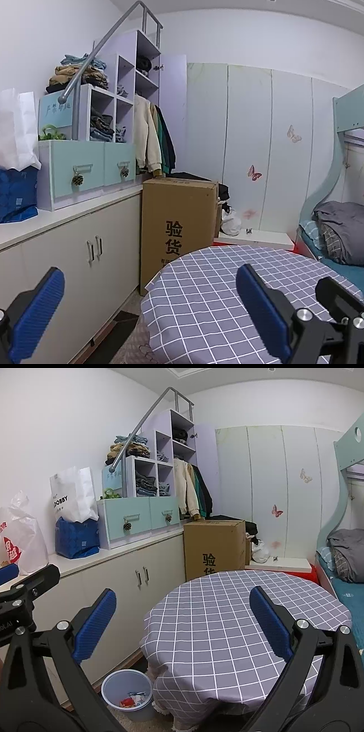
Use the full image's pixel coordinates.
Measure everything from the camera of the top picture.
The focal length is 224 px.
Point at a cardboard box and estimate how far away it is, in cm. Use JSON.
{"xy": [176, 218], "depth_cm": 134.0}
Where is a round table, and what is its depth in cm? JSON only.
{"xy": [206, 291], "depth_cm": 48.7}
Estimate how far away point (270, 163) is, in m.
1.688
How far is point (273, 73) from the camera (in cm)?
147.8
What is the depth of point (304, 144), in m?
1.535
